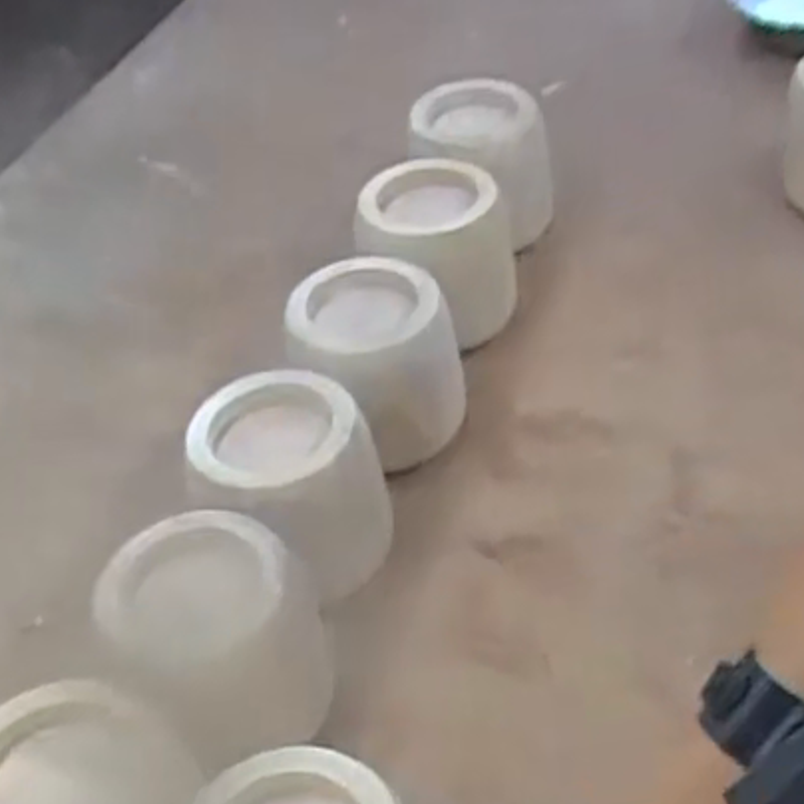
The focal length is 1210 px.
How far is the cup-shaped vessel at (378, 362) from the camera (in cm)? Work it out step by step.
Opposite edges: (304, 278), (447, 448)
Physical span ≈ 17.9 cm
Span in pixels = √((447 - 304)² + (448 - 278)²) = 222 px
Depth = focal length × physical span / span in pixels = 1210 × 17.9 / 222 = 97.6 cm
